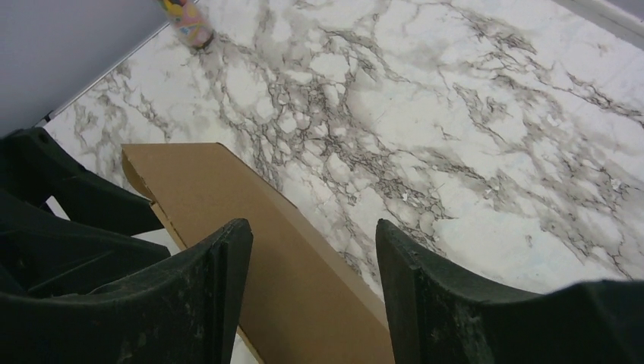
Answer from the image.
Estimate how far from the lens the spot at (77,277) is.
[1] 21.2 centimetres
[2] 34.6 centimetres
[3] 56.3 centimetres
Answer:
1
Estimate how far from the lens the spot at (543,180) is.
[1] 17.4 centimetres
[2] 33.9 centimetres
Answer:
2
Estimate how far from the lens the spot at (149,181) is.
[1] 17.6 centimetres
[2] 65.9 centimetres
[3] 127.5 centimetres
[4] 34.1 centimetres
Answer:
1
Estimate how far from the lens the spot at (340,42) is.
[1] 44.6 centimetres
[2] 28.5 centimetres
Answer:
1
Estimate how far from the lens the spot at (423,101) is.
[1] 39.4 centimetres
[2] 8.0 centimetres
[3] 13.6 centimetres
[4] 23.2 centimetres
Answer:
1
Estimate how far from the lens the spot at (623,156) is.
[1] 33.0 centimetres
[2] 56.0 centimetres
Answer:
1
